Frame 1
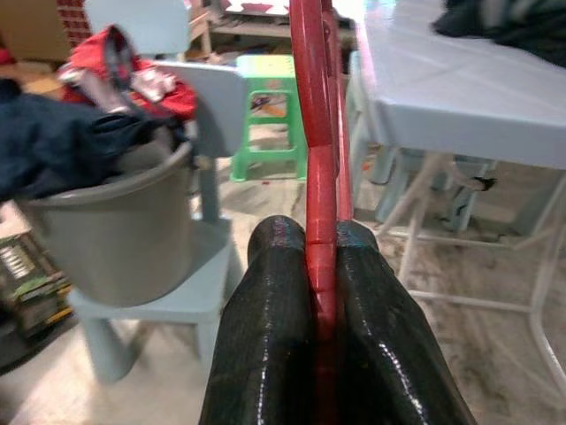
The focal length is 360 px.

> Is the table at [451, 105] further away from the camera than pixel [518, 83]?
nope
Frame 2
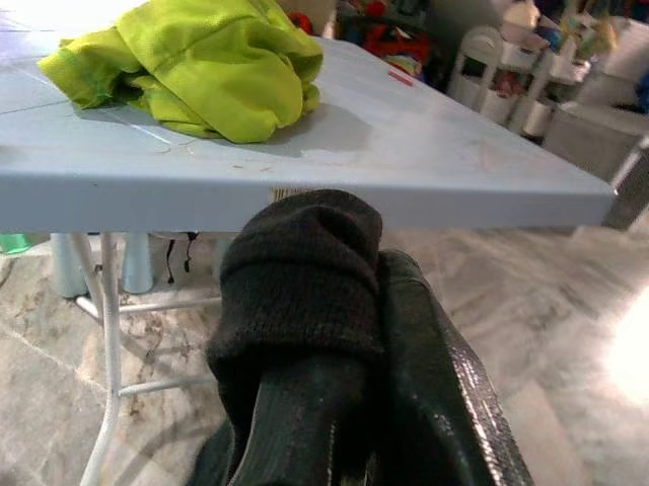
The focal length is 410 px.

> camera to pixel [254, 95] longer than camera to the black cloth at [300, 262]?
yep
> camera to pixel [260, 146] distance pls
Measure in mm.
317 millimetres
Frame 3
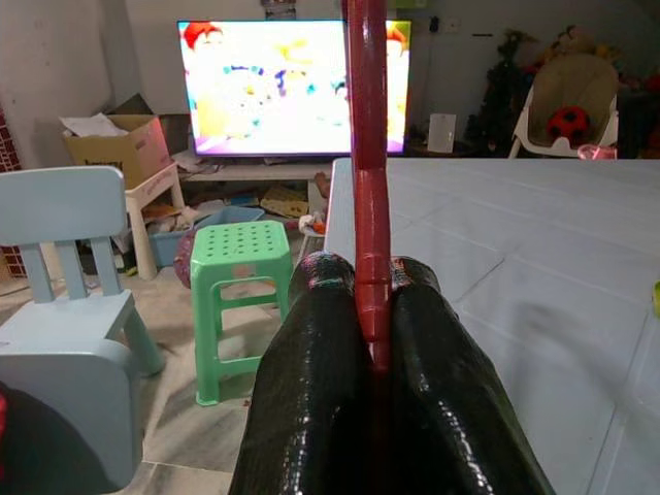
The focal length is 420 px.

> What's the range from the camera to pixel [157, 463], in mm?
981 millimetres
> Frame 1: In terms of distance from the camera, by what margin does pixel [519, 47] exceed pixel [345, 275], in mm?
435 millimetres
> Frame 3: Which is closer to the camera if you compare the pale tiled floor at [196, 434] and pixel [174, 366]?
the pale tiled floor at [196, 434]
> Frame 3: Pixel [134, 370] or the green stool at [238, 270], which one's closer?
pixel [134, 370]
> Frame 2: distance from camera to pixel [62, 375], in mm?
906 millimetres
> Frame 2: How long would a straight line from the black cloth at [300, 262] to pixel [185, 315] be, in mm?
1130 millimetres
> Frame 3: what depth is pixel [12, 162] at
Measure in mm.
1561 millimetres
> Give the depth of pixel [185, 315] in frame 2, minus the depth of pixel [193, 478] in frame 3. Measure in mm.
166 millimetres
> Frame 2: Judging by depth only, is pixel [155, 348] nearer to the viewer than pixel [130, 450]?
nope
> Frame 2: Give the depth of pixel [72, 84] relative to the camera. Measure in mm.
290 millimetres
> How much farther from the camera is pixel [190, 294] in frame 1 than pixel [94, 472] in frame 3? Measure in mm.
248 millimetres
